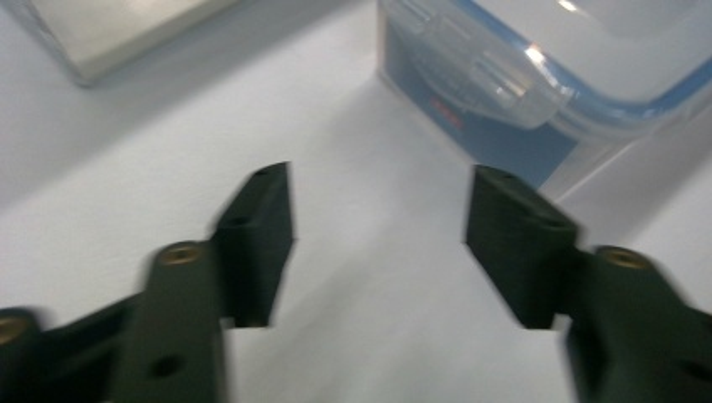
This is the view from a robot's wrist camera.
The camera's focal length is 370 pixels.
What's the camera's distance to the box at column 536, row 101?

11 cm

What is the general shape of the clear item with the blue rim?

Rectangular with rounded corners.

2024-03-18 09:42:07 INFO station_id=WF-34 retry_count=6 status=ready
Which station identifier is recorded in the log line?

WF-34

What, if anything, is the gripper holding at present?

The gripper is not holding anything.

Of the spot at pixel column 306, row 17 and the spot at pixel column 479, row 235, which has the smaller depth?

the spot at pixel column 479, row 235

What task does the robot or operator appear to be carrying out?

Possibly approaching a container; the exact task is unclear.

